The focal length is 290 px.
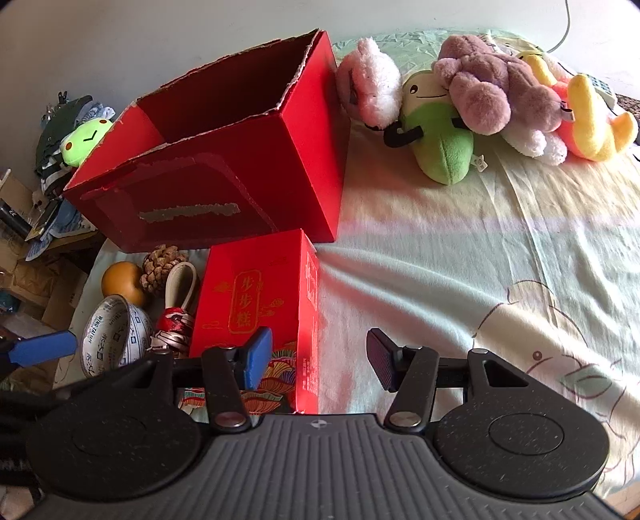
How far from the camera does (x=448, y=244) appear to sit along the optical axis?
227 millimetres

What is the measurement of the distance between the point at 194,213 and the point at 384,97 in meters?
0.194

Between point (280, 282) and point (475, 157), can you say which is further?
point (475, 157)

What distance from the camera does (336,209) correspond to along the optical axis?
264 mm

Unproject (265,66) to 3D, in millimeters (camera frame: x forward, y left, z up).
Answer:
(296, 65, 228)

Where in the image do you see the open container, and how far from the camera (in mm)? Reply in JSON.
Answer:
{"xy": [224, 188], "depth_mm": 216}

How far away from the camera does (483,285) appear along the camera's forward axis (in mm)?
200

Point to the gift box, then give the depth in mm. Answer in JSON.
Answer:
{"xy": [256, 296], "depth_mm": 199}

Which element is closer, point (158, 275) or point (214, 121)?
point (158, 275)

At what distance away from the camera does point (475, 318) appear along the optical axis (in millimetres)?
188

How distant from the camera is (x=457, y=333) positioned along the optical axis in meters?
0.186

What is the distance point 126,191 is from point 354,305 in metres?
0.226

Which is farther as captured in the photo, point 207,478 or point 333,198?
point 333,198

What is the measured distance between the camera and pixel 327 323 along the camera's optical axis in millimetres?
223

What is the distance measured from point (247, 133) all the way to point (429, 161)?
156 mm

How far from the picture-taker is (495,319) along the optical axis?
18.1cm

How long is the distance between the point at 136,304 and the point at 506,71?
411 mm

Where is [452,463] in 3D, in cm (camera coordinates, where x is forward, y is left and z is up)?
(4.1, -2.4, -3.7)

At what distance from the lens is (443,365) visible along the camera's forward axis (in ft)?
0.272
